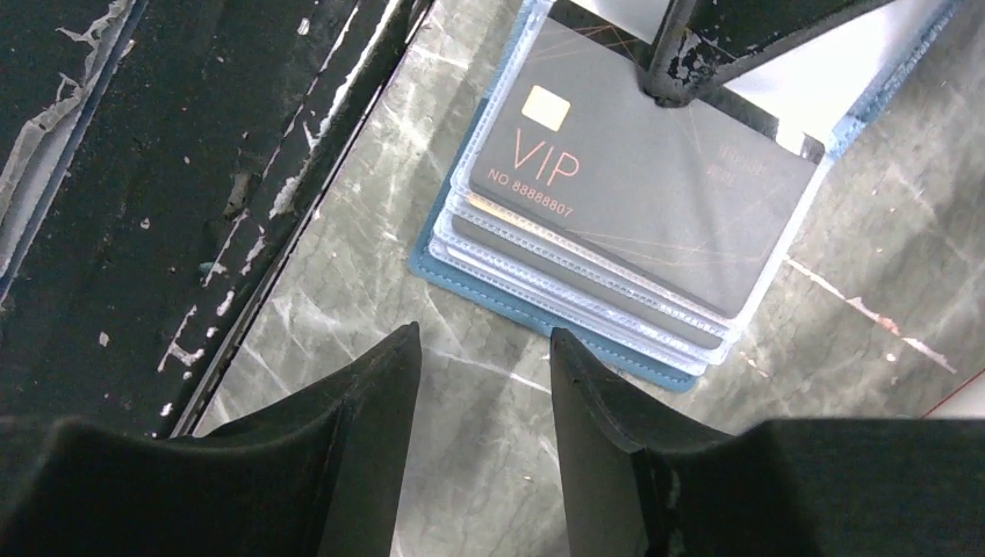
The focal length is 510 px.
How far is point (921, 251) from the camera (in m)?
0.169
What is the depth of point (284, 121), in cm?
15.3
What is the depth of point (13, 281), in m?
0.156
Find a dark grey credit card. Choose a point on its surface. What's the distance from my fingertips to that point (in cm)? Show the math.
Where the fingertips would meet: at (482, 339), depth ≈ 14.9 cm
Dark grey credit card: at (668, 186), depth ≈ 13.9 cm
Ahead = object depth - fingertip depth = 13.9 - 14.9 = -1.0 cm
Right of the fingertips ≈ 5.2 cm
Down from the fingertips ≈ -4.4 cm
Straight-line distance = √(ahead² + right² + down²) = √((-1.0)² + 5.2² + (-4.4)²) = 6.9 cm
